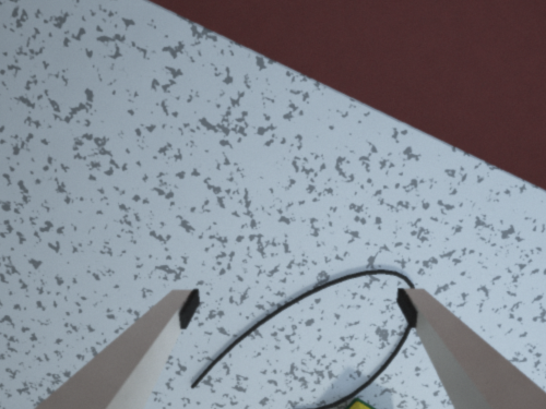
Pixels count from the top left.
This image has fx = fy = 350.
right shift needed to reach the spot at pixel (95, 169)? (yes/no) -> No.
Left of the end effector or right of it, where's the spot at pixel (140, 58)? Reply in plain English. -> Compared with the jaws, the spot at pixel (140, 58) is off to the left.
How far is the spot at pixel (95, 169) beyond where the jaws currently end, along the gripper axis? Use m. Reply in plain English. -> Looking down the gripper's axis, the fingertips are behind the spot at pixel (95, 169) by 0.245 m.
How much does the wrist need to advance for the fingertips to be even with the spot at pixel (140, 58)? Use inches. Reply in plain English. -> Along where the gripper points, the separation between its tips and the spot at pixel (140, 58) is 9.7 in.
